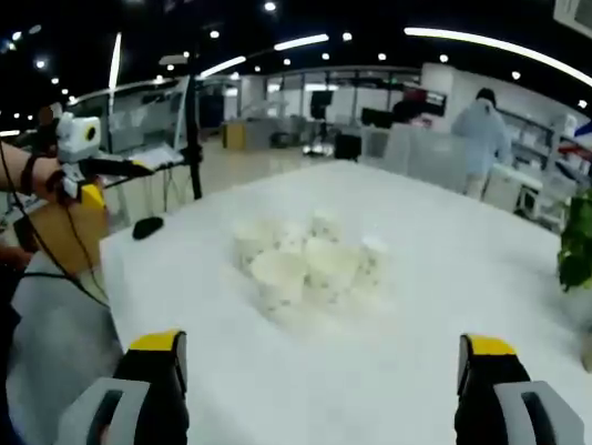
In this picture, how far from the camera is the surface at (170, 313)?
[1] 68 mm
[2] 32 mm
[3] 147 mm
[4] 315 mm
[4] 315 mm
What is the true 3D distance from the surface at (295, 312) to the surface at (509, 280)?
[1] 482 mm
[2] 281 mm
[1] 482 mm
Which one is deeper in the image, the surface at (509, 280) or the surface at (169, 71)?
[1] the surface at (169, 71)
[2] the surface at (509, 280)
[1] the surface at (169, 71)
Is the surface at (390, 70) less than 9000 mm out from the lens?
[1] No
[2] Yes
[2] Yes
I want to know how far the surface at (295, 312) is from the camera.
[1] 555 mm
[2] 931 mm
[3] 331 mm
[4] 1561 mm
[3] 331 mm
